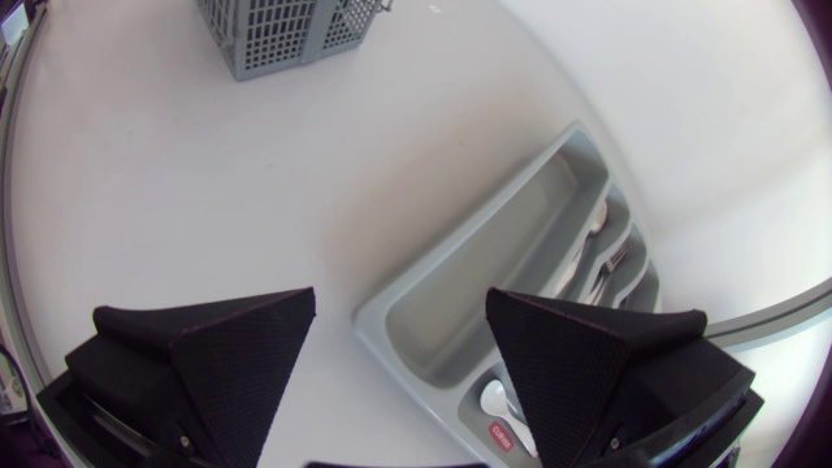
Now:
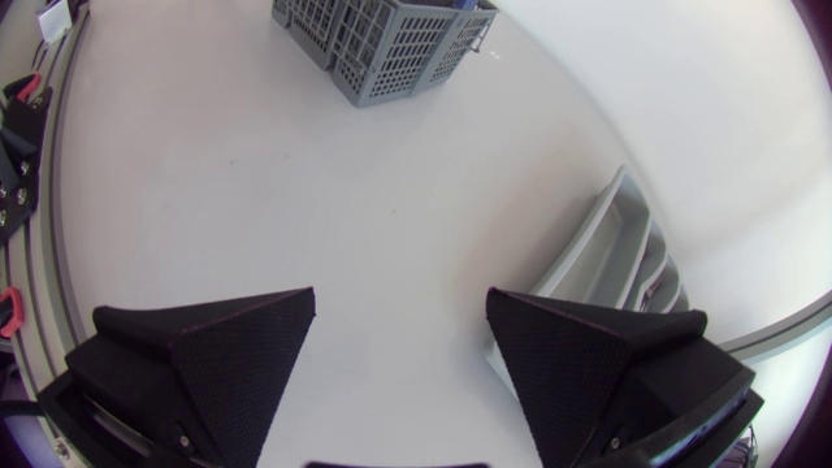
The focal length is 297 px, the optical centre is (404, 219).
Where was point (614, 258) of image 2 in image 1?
[560, 223]
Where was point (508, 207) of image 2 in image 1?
[416, 160]
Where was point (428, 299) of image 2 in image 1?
[298, 260]
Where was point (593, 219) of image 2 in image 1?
[521, 173]
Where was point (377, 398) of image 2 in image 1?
hidden
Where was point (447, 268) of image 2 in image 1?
[325, 226]
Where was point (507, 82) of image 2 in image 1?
[442, 34]
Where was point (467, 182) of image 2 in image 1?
[364, 133]
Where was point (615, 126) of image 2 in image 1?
[580, 86]
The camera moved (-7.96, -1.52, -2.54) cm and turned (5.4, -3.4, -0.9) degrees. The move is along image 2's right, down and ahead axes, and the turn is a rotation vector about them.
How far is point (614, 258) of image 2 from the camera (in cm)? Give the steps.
In image 1: (560, 223)
Lens distortion: too large to triangulate
Depth by eye ≈ 31.0 cm
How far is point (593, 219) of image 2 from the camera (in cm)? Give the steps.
In image 1: (521, 173)
Lens distortion: too large to triangulate
Depth by eye ≈ 26.1 cm
